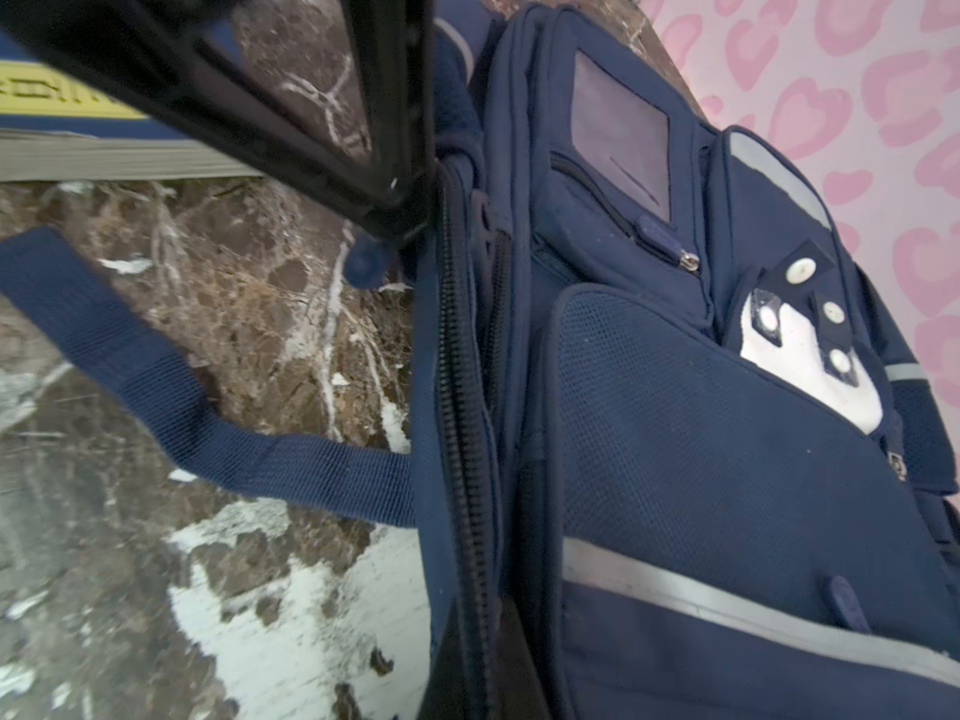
Between saying the short navy strap at x=315, y=471 is on the photo's right and saying it is on the photo's left, which is accurate, the first or the second? the second
To put a marker next to the short navy strap at x=315, y=471 on the side nearest the zip at x=655, y=238, should it go on the right or left of the short navy strap at x=315, y=471 in the photo? right
If a tool sweeps the zip at x=655, y=238 rightward in the camera image, does the zip at x=655, y=238 get closer to the book at x=3, y=121? no
Moving the bag at x=671, y=486 away from the photo's centre by pushing: which side is the pusher on, left or right? left
Would pulling the book at x=3, y=121 to the left bring it closer to the centre of the photo? no
